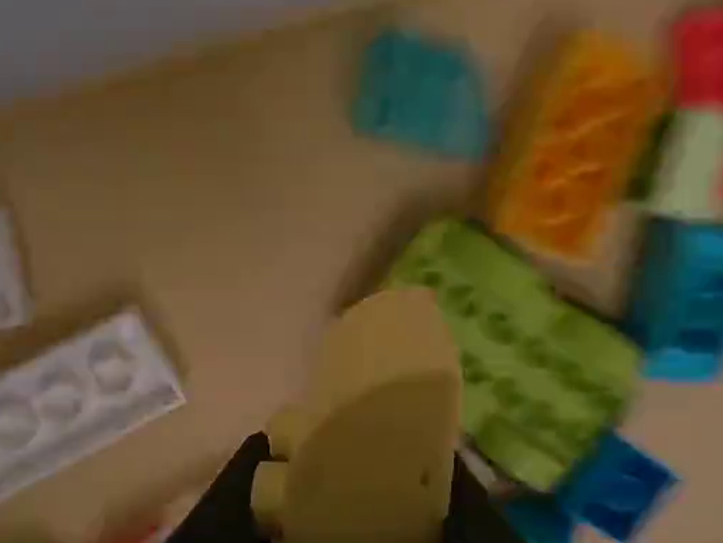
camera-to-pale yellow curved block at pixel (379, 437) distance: 7.2 centimetres.
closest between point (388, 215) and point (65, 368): Point (65, 368).
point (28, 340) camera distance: 15.2 centimetres.
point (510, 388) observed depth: 16.9 centimetres.
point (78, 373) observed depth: 14.9 centimetres.
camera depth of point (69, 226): 15.0 centimetres.
